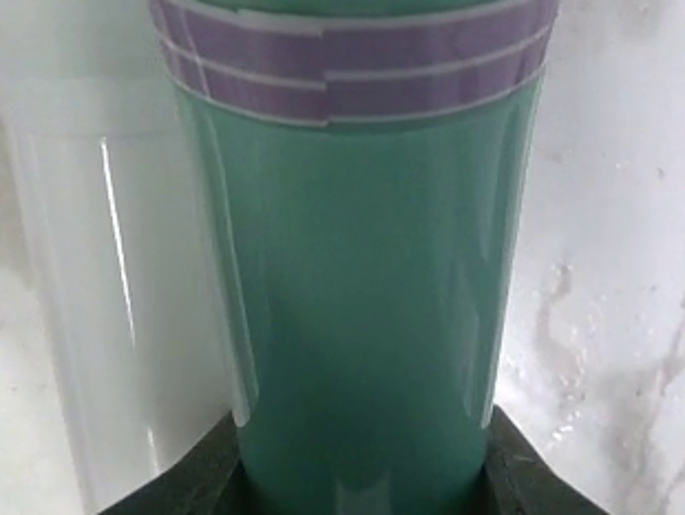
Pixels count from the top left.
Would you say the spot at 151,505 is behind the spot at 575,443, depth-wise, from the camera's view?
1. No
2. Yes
1. No
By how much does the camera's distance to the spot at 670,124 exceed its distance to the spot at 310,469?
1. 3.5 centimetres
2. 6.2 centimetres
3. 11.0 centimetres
2. 6.2 centimetres
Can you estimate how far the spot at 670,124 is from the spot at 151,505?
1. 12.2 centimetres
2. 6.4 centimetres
1. 12.2 centimetres
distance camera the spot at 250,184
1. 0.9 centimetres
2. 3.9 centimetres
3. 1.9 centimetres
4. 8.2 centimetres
4. 8.2 centimetres
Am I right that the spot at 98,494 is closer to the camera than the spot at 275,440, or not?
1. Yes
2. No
2. No
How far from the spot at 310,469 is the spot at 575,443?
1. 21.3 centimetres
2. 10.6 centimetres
2. 10.6 centimetres
